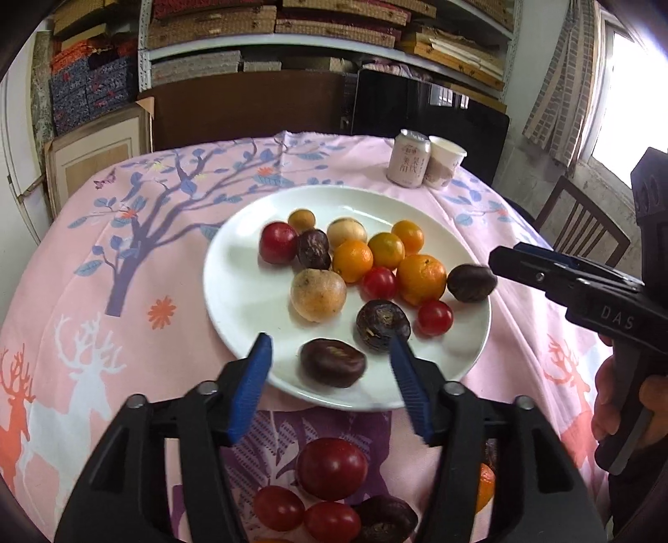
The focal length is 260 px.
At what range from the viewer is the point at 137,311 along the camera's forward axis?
0.187m

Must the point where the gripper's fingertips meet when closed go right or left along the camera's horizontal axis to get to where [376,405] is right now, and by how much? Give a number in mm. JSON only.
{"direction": "right", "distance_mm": 27}

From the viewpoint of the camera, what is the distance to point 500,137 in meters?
1.103

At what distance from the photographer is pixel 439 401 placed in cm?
7.0

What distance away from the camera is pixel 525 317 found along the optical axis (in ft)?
0.755

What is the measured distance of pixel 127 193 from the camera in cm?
31.4

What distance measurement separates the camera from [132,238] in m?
0.248

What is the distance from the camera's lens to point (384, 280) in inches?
8.26

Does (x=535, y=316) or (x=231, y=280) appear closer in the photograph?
(x=231, y=280)

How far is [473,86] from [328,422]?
1.633 meters

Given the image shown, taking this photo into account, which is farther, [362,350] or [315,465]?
[362,350]

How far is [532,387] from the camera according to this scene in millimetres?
166

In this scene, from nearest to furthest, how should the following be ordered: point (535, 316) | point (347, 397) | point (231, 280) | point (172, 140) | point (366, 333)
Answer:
1. point (347, 397)
2. point (366, 333)
3. point (231, 280)
4. point (535, 316)
5. point (172, 140)

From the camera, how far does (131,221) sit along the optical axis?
270 mm

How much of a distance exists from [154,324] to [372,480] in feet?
0.689

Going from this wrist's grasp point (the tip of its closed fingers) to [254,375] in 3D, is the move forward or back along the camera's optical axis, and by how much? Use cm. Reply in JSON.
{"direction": "back", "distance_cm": 4.1}

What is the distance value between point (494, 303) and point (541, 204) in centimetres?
142.9

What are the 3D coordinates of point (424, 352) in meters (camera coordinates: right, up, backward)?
(0.076, -0.062, -0.192)

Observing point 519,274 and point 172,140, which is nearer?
point 519,274

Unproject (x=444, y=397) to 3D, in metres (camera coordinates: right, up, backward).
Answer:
(0.036, -0.039, -0.069)

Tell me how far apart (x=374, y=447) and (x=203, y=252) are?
0.773 feet

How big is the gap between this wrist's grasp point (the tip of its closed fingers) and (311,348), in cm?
3.1

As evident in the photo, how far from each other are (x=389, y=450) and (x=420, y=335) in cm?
9.8

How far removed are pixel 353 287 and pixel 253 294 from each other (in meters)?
0.088

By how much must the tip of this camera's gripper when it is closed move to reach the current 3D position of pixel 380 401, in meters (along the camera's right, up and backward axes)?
(0.031, -0.042, -0.010)

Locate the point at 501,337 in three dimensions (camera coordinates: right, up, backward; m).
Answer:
(0.173, -0.063, -0.213)

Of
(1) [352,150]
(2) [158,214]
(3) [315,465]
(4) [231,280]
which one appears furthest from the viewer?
(1) [352,150]
